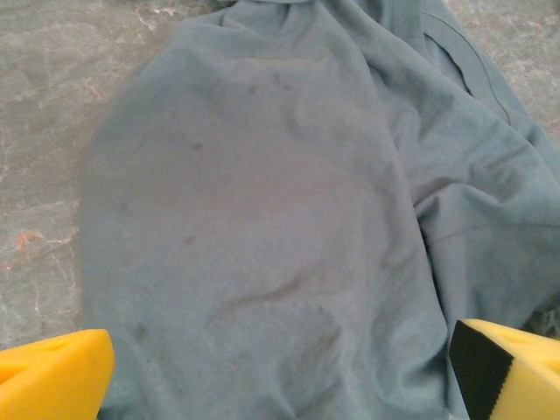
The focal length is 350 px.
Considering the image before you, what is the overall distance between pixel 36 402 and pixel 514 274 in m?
0.378

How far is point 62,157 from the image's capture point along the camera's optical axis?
0.957ft

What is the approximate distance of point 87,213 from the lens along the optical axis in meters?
0.287

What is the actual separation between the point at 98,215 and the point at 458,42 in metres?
0.423

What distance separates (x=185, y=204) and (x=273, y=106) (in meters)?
0.127

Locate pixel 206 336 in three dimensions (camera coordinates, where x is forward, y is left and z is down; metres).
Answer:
(0.277, 0.056, 0.101)

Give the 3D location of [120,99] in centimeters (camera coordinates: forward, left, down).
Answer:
(31.0, 14.1, -10.1)

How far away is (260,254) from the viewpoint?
11.84 inches

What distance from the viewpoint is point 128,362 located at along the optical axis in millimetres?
266

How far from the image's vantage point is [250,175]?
0.318 meters

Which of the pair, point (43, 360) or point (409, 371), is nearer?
point (43, 360)

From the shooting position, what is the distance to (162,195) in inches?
11.82

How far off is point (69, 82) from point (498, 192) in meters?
0.422

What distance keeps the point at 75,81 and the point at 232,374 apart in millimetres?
288

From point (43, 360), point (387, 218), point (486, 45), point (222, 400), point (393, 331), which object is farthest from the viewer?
point (486, 45)

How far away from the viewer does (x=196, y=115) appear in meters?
0.320

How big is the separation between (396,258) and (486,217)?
0.322ft

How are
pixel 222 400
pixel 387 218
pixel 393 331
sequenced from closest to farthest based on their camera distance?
pixel 222 400 → pixel 393 331 → pixel 387 218

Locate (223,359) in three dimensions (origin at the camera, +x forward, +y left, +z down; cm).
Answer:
(27.5, 4.2, 11.9)

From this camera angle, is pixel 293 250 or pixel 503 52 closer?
pixel 293 250

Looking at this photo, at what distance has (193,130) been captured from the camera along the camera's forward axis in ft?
1.038

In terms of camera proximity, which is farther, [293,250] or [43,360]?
[293,250]

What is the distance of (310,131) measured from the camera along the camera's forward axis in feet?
1.100
